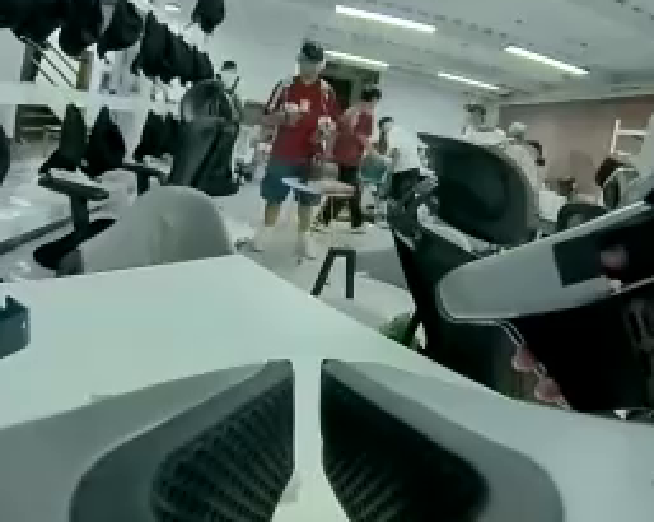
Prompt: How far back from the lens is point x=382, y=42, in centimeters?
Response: Roughly 405.1 centimeters from the viewpoint.

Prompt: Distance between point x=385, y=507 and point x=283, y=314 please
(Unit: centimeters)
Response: They're about 54.3 centimeters apart.

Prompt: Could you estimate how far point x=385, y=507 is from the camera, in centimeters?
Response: Looks like 8.8 centimeters.

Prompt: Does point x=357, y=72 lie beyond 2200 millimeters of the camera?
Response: Yes.

